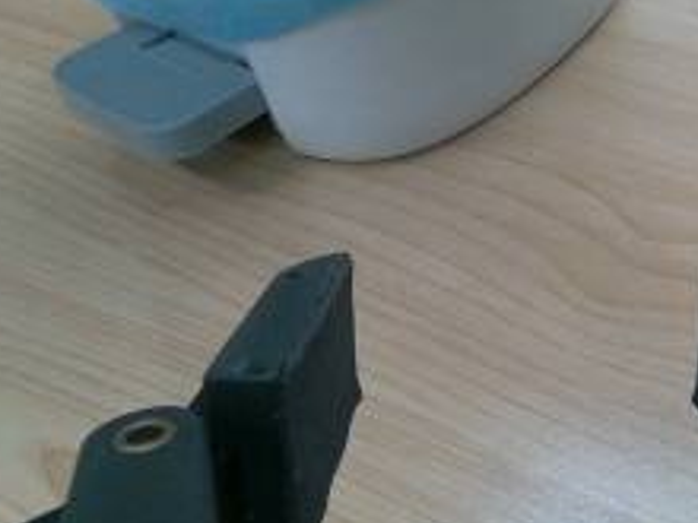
From pixel (423, 106), how far is pixel (23, 172) (inches)?
5.5 inches

From pixel (613, 429), how far is pixel (420, 486) (inches)?
1.7 inches

From pixel (302, 321), how far is pixel (683, 39) (inches)?
8.0 inches

Does the camera see pixel (559, 4) at a greater distance than pixel (613, 429)?
yep

Say how much deeper pixel (423, 106) sits than pixel (302, 321). (in inches)
4.6 inches

Find the depth of pixel (420, 486). (in inches)
5.8 inches

